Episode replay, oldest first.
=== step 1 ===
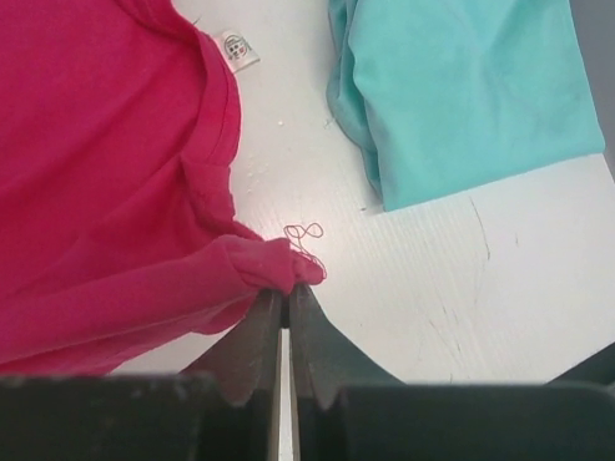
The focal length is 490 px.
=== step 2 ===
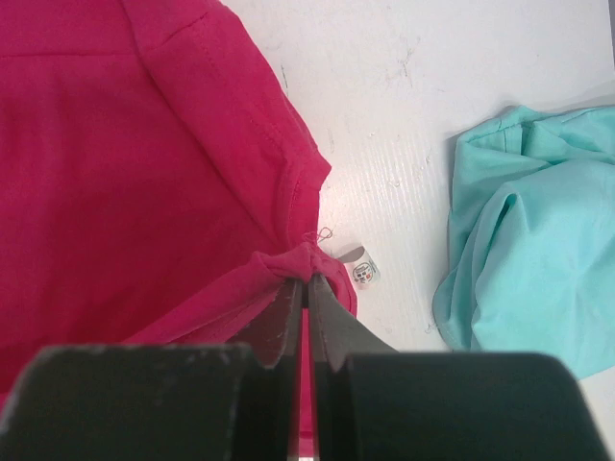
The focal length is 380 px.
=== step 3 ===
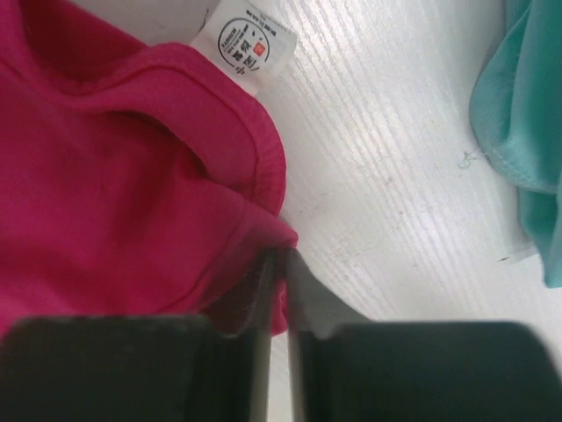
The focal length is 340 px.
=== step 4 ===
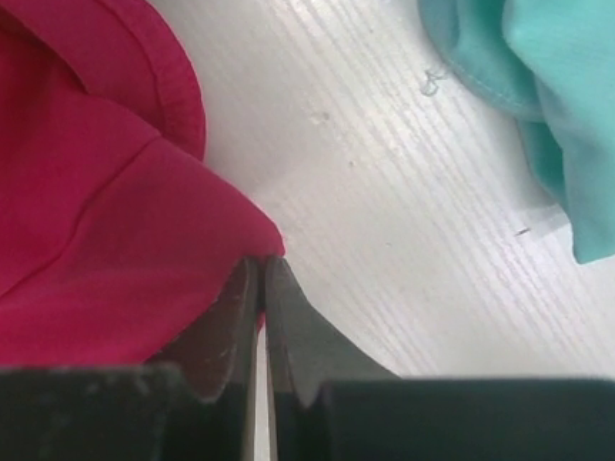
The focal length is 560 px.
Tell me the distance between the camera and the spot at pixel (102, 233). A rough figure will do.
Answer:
6 inches.
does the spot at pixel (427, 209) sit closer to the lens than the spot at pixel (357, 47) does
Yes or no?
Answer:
No.
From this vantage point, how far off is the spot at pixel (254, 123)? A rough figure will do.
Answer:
6 inches.
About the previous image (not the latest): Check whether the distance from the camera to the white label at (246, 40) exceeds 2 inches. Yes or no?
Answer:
Yes.
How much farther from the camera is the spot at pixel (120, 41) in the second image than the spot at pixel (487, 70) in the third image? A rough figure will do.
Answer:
3 inches.
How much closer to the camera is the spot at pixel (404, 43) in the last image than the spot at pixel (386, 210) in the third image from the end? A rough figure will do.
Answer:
4 inches.
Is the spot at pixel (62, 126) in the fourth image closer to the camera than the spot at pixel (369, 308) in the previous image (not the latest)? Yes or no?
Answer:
Yes.
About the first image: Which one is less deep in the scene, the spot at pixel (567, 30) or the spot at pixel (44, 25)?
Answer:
The spot at pixel (44, 25).
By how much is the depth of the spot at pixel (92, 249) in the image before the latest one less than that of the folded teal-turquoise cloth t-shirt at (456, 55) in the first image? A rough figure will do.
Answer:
8 inches.
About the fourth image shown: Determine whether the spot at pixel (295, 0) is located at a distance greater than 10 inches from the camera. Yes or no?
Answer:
No.
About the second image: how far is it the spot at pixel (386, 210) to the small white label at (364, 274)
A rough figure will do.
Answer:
2 inches.
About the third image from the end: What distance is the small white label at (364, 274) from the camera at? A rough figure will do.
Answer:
10 inches.
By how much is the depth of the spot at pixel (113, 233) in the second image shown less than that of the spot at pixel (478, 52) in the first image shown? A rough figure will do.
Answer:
5 inches.
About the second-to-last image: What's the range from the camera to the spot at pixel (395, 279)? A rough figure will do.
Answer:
7 inches.
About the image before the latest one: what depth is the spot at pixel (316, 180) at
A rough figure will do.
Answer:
5 inches.
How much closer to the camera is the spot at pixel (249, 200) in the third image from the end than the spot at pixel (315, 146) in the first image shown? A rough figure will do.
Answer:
5 inches.
